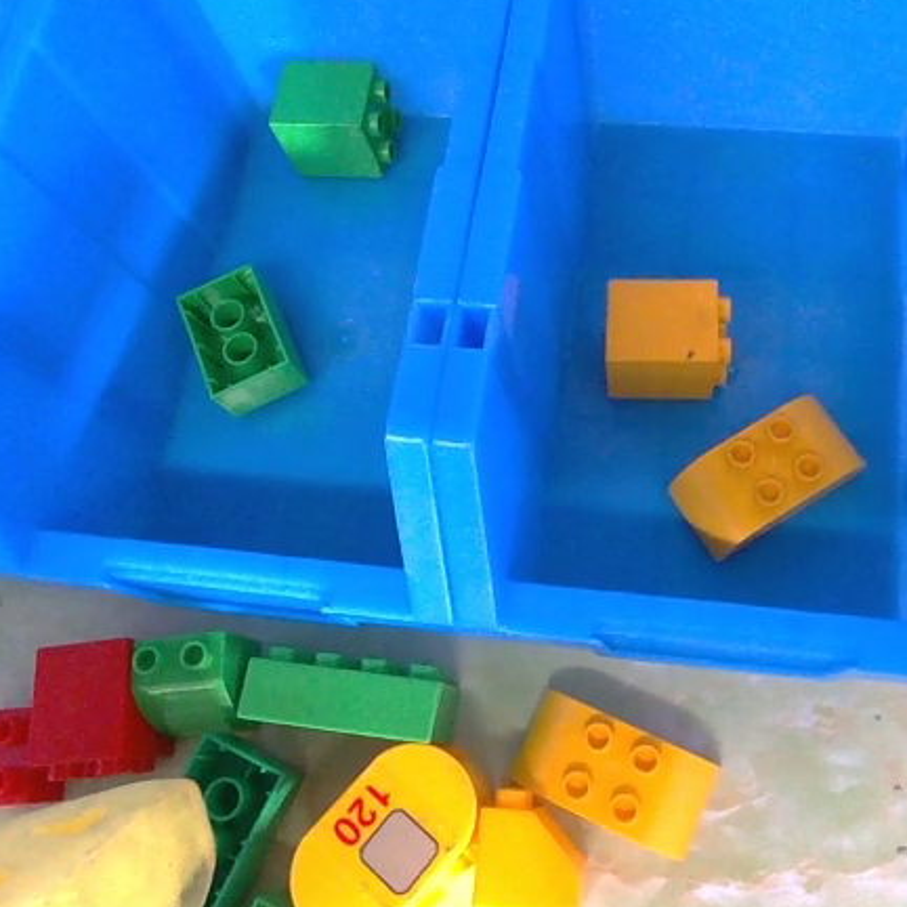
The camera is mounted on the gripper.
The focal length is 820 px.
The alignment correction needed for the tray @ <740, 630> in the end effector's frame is 0.04 m right and 0.06 m down.
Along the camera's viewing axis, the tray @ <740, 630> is 0.23 m out.
